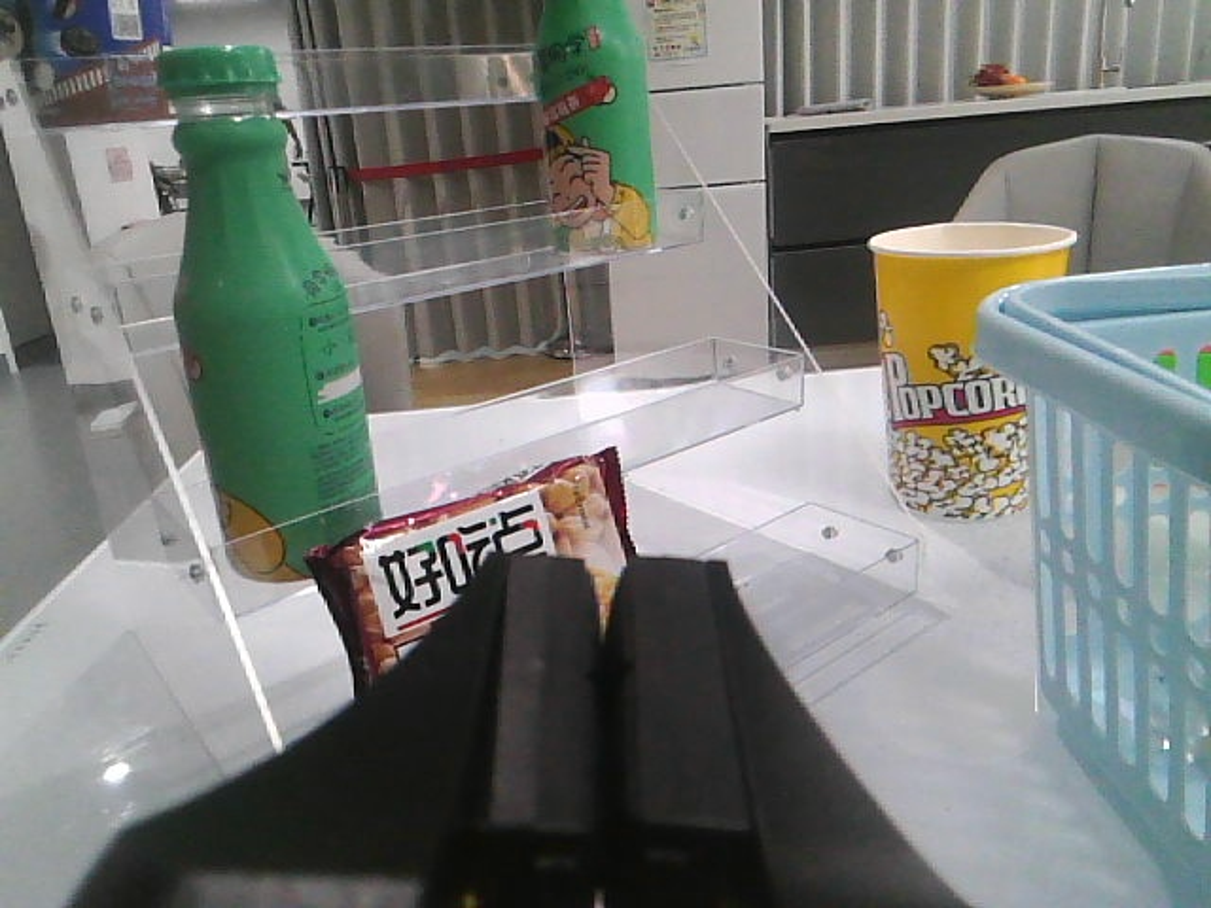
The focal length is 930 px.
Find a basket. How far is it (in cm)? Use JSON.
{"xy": [1107, 350], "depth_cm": 29.6}
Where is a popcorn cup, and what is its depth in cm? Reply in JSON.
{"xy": [956, 415], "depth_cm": 57.7}
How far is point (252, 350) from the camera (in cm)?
35.3
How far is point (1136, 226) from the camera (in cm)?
159.5
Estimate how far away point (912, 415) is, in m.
0.596
